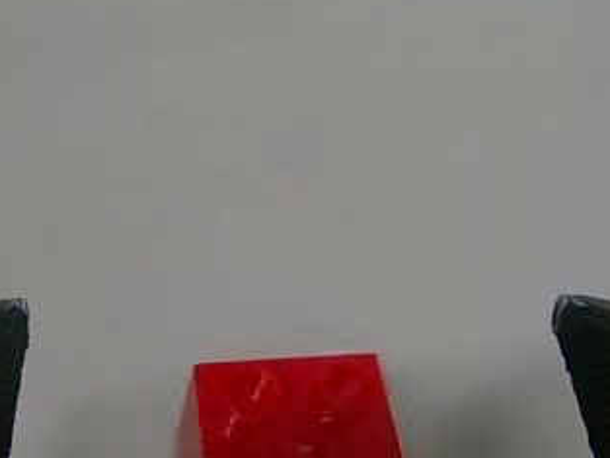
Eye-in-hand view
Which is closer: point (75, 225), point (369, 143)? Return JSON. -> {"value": "point (75, 225)"}
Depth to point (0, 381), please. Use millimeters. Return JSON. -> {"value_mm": 88}
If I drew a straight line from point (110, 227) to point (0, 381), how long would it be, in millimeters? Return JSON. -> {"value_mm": 72}
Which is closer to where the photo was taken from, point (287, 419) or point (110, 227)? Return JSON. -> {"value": "point (287, 419)"}
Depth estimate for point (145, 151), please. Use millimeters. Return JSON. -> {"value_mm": 174}
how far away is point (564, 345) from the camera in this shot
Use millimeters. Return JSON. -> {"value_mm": 104}
